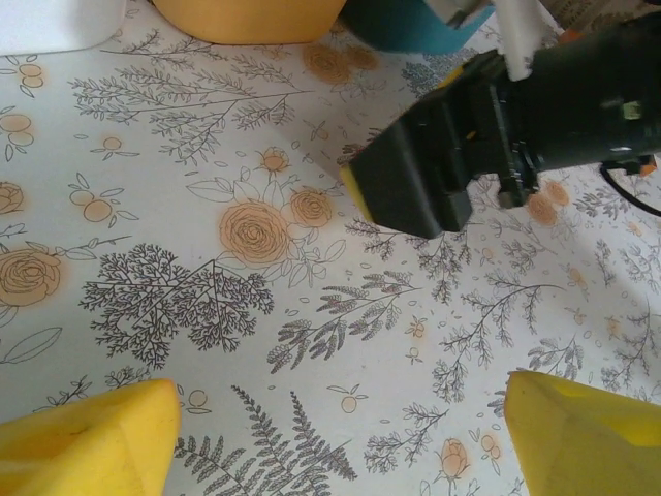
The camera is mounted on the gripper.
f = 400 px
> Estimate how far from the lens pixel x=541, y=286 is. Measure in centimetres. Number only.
30.6
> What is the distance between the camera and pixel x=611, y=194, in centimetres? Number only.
42.2
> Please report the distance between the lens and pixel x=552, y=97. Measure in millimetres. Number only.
170
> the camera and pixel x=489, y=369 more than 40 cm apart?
No.
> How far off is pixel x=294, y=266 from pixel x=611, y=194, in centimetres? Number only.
37.8
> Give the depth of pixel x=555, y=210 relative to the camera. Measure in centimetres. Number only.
36.2
